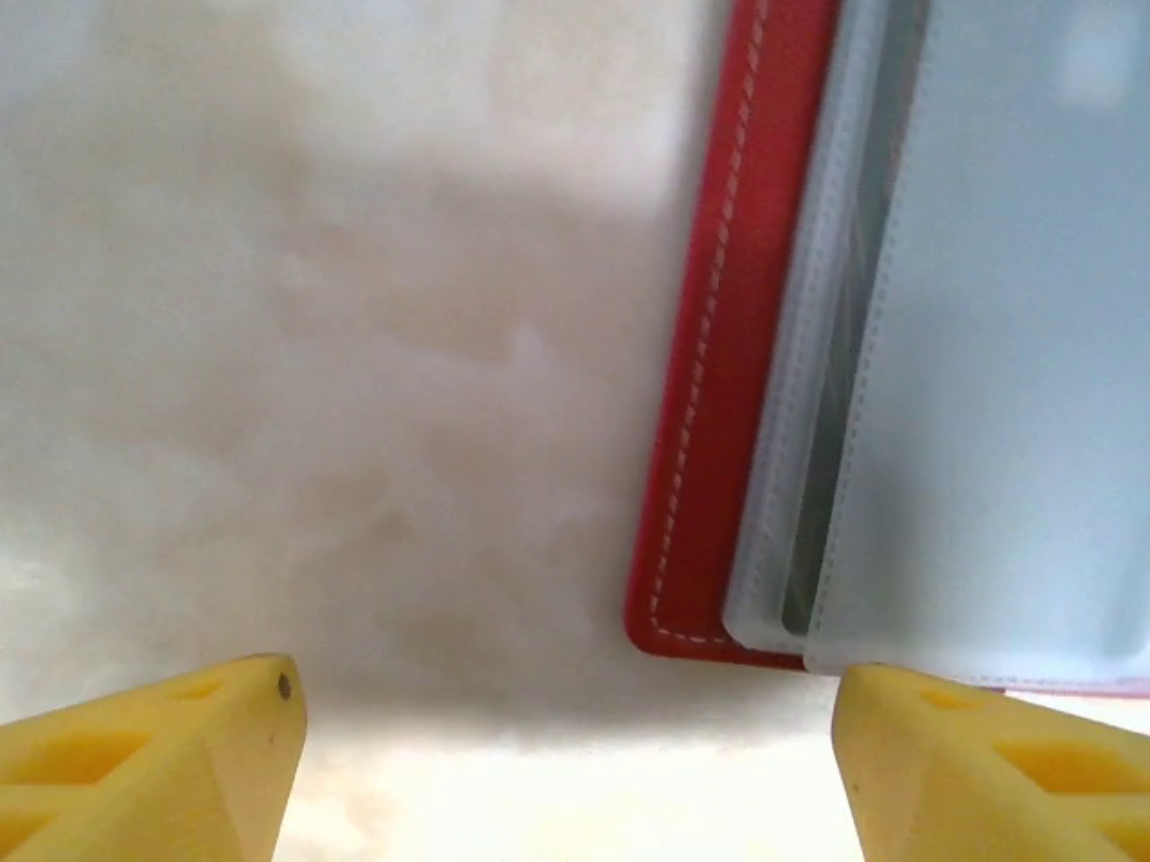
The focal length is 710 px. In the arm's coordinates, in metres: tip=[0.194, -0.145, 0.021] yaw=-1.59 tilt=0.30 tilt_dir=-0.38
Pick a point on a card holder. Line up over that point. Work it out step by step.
Card holder: pixel (719, 358)
Where the gripper would land: (560, 653)
Gap right in the image: about 0.020 m
Gap up in the image: about 0.043 m
Image right, in the arm's axes = (cos(yaw), sin(yaw)) = (cos(-1.59), sin(-1.59)) = (-0.019, -1.000)
Image up, in the arm's axes = (-sin(yaw), cos(yaw)) = (1.000, -0.019)
Move = gap right * image right + gap up * image up = 0.020 * (-0.019, -1.000) + 0.043 * (1.000, -0.019) = (0.043, -0.021) m
Target = tip + move = (0.194, -0.145) + (0.043, -0.021) = (0.237, -0.166) m
Length of the move = sqrt(0.043^2 + (-0.021)^2) = 0.048 m
Lined up before the move (within 0.02 m)? 0.048 >= 0.02, so no
